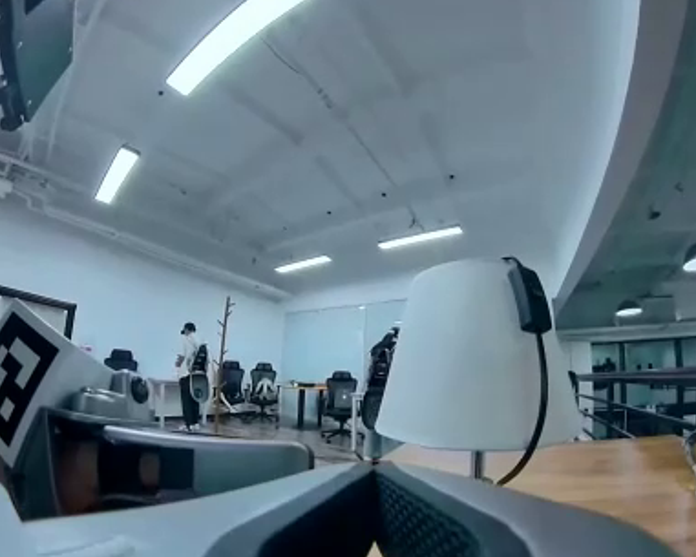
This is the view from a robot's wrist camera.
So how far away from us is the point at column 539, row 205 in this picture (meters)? 3.58
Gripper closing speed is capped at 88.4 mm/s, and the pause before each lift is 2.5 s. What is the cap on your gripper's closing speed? My gripper's closing speed is capped at 88.4 mm/s.
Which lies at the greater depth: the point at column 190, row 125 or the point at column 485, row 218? point at column 485, row 218
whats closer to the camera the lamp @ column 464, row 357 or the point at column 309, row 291 lamp @ column 464, row 357
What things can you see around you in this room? Lamp, table, office chairs, coat stand, person, ceiling lights
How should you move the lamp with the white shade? Hold its stem gently, mind the cord
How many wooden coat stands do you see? One
